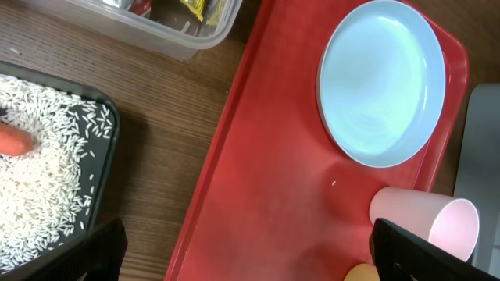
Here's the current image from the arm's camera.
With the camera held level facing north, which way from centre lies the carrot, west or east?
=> west
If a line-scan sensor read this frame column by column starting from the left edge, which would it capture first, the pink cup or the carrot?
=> the carrot
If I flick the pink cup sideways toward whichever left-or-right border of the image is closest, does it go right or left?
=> right
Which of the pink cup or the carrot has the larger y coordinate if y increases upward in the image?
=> the carrot
